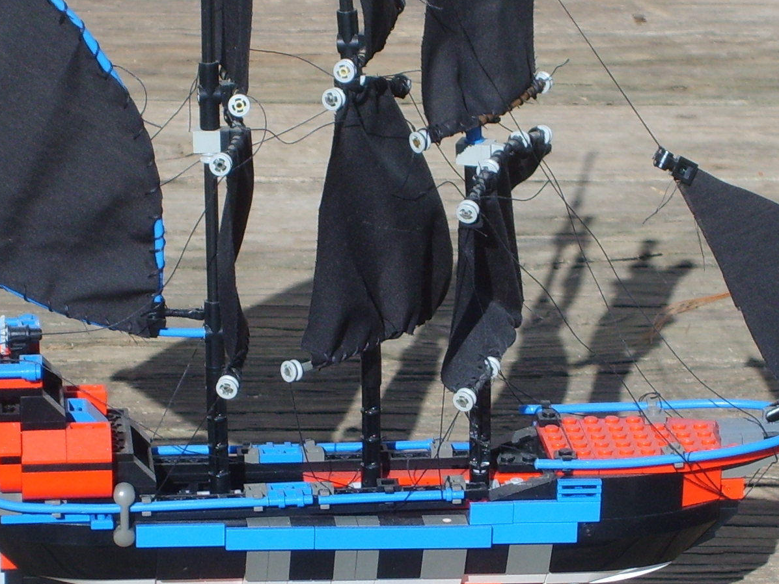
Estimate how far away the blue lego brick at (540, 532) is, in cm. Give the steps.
Edge pixels: (492, 534), (578, 533)
True size ≈ 3.1 cm
Size in the image = √((578 - 492)² + (534 - 533)²) = 86 px
Focal length ≈ 3890 px
Distance from the camera = focal length × true size / size in the image = 3890 × 3.1 / 86 = 140.2 cm
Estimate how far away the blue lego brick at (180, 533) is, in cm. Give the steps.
Edge pixels: (135, 534), (225, 534)
True size ≈ 3.3 cm
Size in the image = 225 - 135 = 90 px
Distance from the camera = focal length × true size / size in the image = 3890 × 3.3 / 90 = 142.6 cm
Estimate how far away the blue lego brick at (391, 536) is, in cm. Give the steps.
Edge pixels: (312, 537), (492, 537)
True size ≈ 6.5 cm
Size in the image = 492 - 312 = 180 px
Distance from the camera = focal length × true size / size in the image = 3890 × 6.5 / 180 = 140.5 cm
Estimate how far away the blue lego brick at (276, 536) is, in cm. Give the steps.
Edge pixels: (225, 539), (314, 539)
True size ≈ 3.2 cm
Size in the image = 314 - 225 = 89 px
Distance from the camera = focal length × true size / size in the image = 3890 × 3.2 / 89 = 139.9 cm
